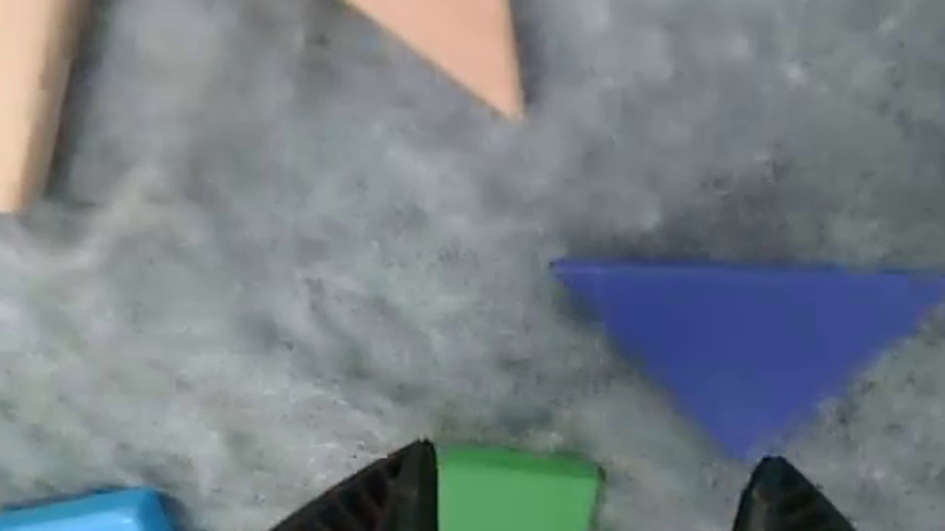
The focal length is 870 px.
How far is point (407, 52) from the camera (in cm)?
13.9
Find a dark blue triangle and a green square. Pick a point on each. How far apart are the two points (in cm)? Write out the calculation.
Dark blue triangle: at (750, 346), depth ≈ 14.5 cm
Green square: at (514, 508), depth ≈ 15.7 cm
Difference across the image ≈ 4.9 cm
Depth difference = 15.7 - 14.5 = 1.2 cm
Total distance = sqrt(difference across the image^2 + depth difference^2) = sqrt(4.9^2 + 1.2^2) = 5.0 cm
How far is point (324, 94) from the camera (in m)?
0.141
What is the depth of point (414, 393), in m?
0.158
